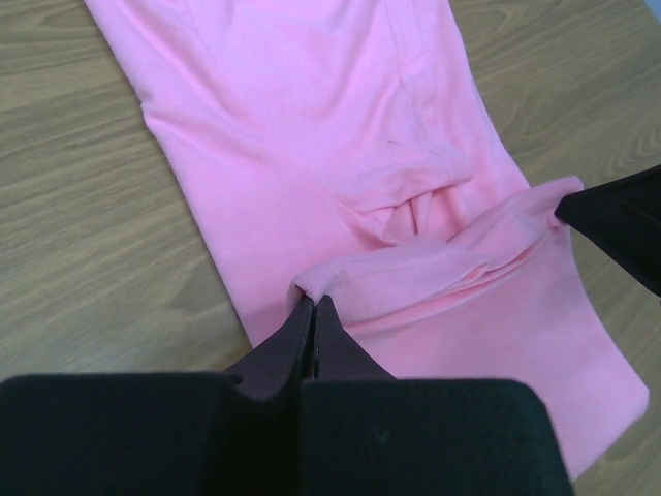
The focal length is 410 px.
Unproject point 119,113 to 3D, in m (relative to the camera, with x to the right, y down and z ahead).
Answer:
(-0.116, -0.075, 0.216)

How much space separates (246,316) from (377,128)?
14.3 centimetres

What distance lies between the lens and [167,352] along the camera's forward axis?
7.55 inches

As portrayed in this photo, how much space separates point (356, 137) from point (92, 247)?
0.522 feet

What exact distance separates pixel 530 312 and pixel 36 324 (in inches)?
10.28

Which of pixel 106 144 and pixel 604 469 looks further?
pixel 604 469

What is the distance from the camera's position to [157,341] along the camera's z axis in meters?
0.19

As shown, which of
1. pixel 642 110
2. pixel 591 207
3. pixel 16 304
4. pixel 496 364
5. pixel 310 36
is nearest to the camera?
pixel 16 304

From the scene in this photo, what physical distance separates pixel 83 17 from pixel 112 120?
0.218 ft

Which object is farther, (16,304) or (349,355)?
(16,304)

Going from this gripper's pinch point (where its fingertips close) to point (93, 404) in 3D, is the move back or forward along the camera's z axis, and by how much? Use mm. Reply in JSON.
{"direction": "back", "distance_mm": 117}

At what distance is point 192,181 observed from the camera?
21.5cm

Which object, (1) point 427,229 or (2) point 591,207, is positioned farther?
(1) point 427,229

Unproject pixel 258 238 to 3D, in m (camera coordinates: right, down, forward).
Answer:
(-0.040, -0.008, 0.217)

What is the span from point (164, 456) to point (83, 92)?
0.794 ft

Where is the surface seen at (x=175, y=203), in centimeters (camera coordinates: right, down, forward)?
(-8.3, -2.6, 21.3)

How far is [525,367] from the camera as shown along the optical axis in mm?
235

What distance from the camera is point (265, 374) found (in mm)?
77

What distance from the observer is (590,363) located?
24.5 cm

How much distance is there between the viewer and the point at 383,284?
0.21 metres

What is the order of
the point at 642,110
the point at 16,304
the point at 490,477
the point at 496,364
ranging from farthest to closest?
1. the point at 642,110
2. the point at 496,364
3. the point at 16,304
4. the point at 490,477

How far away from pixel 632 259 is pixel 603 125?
0.21 metres

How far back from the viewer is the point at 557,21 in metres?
0.37

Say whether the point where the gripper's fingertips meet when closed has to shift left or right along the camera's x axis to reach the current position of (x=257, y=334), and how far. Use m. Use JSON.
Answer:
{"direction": "left", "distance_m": 0.031}

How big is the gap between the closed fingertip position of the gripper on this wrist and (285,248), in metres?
0.07

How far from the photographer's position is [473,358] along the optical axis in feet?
0.75

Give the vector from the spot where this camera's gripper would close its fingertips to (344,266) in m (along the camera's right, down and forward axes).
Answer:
(0.012, -0.012, 0.061)
